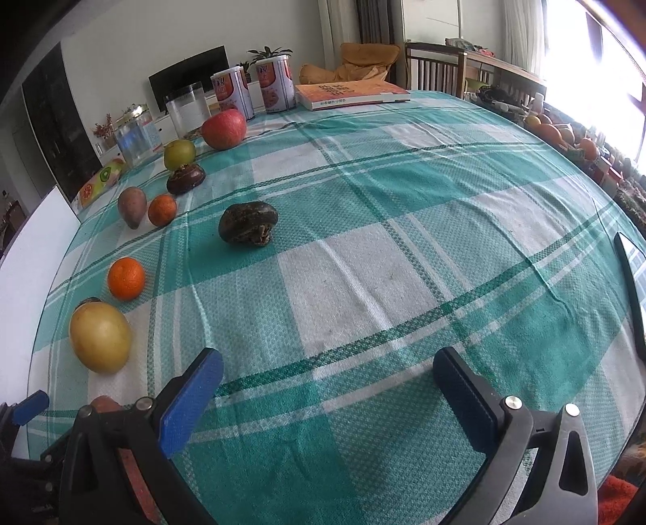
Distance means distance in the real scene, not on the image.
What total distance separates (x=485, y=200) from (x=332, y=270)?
0.152 metres

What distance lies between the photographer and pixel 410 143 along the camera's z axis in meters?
0.250

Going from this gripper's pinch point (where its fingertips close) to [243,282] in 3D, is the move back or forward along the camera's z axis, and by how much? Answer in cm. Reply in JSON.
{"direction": "forward", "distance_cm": 2.1}

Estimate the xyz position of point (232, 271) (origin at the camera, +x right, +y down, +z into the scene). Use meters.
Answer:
(-0.063, -0.004, 0.158)

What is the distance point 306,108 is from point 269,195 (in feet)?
1.009

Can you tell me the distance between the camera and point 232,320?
0.134 m

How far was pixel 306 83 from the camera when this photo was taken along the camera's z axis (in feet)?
4.752

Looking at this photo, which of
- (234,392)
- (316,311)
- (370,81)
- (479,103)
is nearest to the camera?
(234,392)

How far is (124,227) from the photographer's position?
0.733ft

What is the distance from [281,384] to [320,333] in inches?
1.29

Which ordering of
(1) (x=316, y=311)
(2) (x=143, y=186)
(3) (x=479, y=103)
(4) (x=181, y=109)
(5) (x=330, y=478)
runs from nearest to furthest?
(5) (x=330, y=478), (1) (x=316, y=311), (2) (x=143, y=186), (4) (x=181, y=109), (3) (x=479, y=103)

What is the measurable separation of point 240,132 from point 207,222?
187mm

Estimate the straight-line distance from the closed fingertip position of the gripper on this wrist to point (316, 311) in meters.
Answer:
0.020

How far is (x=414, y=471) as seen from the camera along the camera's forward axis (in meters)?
0.077

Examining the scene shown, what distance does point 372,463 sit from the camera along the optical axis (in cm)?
8.3

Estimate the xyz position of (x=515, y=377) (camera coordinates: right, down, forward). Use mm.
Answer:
(97, 51, 93)

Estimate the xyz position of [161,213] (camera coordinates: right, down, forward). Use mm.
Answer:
(-158, -62, 194)

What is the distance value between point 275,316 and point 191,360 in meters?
0.056

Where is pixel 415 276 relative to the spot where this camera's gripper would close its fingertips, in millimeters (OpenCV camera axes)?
(51, -37, 10)

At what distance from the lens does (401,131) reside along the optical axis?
10.81 inches

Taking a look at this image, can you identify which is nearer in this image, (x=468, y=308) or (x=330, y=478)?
(x=330, y=478)

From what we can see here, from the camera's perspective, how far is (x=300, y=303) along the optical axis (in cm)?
13.7

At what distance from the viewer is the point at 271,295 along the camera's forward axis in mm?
142

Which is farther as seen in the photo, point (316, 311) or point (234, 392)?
point (316, 311)

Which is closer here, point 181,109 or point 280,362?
point 280,362

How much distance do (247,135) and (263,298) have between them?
31.6 cm

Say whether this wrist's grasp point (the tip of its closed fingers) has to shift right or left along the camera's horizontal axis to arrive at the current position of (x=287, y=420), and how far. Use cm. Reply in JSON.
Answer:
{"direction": "left", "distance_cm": 1.9}
